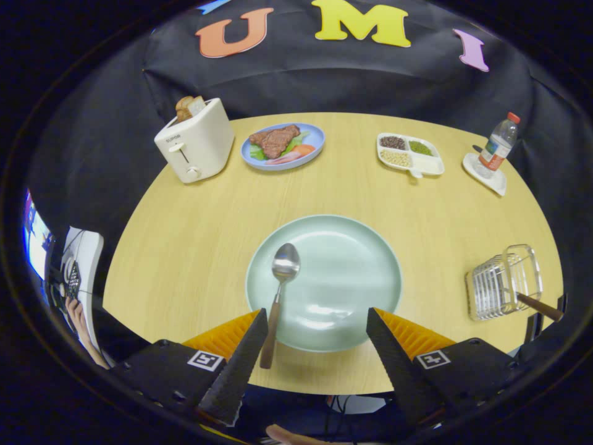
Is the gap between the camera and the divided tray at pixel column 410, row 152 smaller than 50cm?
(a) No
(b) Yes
(b) Yes
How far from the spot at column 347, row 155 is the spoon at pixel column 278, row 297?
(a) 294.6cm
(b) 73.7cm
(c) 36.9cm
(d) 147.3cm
(c) 36.9cm
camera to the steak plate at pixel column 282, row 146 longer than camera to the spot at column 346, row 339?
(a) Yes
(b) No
(a) Yes
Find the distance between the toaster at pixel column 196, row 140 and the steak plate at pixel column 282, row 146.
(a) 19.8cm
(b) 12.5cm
(a) 19.8cm
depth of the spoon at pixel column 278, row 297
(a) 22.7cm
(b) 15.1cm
(a) 22.7cm
